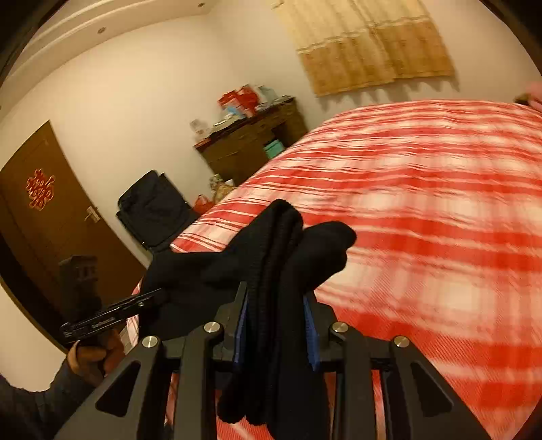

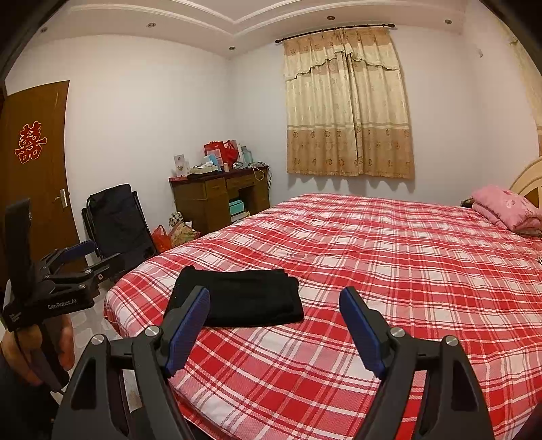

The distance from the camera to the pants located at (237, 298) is 0.43 metres.
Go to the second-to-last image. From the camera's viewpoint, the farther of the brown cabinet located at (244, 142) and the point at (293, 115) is the point at (293, 115).
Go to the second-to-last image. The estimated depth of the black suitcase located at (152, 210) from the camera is 1.66 metres.
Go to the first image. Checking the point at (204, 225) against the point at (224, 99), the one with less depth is the point at (204, 225).
